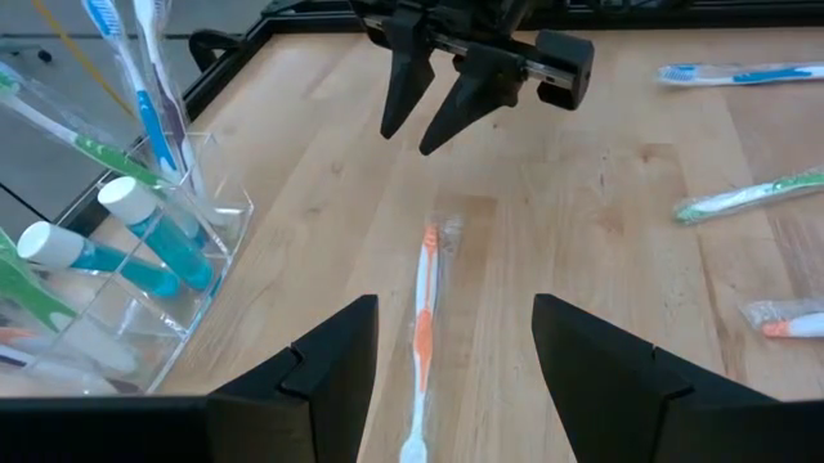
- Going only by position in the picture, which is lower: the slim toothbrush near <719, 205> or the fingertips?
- The fingertips are lower in the picture.
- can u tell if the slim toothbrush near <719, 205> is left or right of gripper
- Right, that's it.
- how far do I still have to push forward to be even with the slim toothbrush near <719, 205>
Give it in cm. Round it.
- That'd be 19 centimetres.
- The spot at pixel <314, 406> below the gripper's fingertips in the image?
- Yes.
